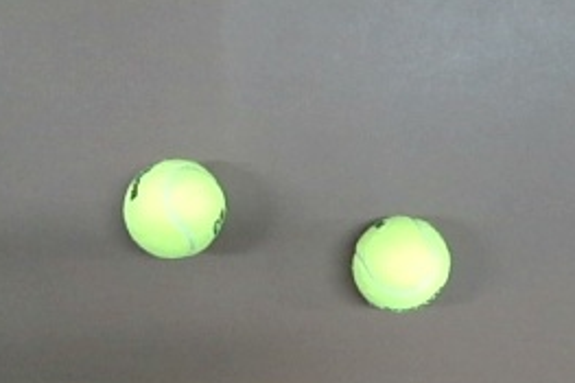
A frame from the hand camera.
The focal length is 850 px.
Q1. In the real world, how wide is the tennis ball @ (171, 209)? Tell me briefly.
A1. Somewhere near 7 cm.

